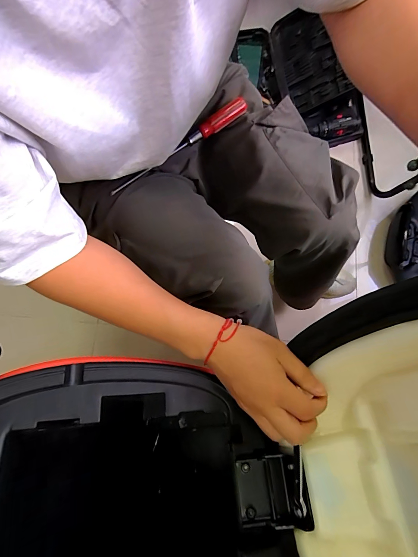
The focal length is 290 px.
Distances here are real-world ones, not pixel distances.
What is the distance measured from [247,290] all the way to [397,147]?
2.722 ft

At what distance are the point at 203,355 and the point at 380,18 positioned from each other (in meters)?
0.343

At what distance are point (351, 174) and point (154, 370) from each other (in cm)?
39.5

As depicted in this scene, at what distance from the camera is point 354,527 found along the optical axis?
0.921 feet

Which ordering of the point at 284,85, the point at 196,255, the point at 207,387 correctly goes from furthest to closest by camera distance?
the point at 284,85 > the point at 196,255 > the point at 207,387

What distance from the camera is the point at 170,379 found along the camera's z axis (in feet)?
1.067

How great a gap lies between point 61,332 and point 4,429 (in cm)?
63.6

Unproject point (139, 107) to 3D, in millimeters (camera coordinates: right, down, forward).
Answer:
(-77, -189, 319)

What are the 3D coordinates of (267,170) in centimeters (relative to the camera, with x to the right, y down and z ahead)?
(9.0, -16.6, 44.4)

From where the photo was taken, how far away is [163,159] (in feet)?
1.316

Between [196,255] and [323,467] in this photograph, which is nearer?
[323,467]

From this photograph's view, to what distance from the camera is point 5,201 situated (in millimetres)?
236

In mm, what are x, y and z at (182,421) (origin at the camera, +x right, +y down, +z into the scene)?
(-50, 265, 534)

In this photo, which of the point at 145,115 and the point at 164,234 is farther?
the point at 164,234

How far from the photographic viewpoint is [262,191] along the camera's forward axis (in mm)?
451

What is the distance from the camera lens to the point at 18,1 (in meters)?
0.175

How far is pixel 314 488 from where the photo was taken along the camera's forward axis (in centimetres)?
29.7

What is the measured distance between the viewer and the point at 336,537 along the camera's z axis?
280 millimetres

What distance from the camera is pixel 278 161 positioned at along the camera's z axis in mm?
440

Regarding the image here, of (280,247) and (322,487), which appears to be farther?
(280,247)

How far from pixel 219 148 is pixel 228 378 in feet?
1.220

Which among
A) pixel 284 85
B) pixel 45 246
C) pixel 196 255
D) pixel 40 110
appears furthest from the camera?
pixel 284 85

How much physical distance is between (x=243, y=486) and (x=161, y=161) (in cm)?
42.3
